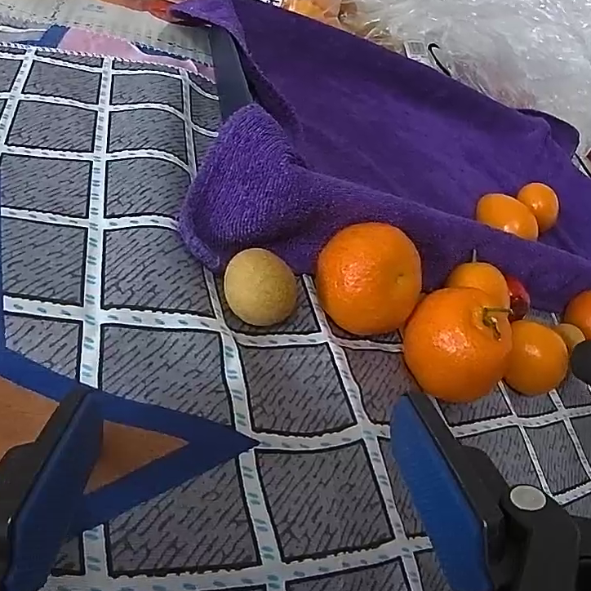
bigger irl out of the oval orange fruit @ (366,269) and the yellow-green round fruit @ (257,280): the oval orange fruit
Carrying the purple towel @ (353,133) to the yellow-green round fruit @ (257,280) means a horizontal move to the left in the frame.
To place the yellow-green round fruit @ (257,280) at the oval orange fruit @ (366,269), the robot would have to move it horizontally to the right in the image.
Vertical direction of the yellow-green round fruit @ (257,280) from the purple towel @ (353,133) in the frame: down
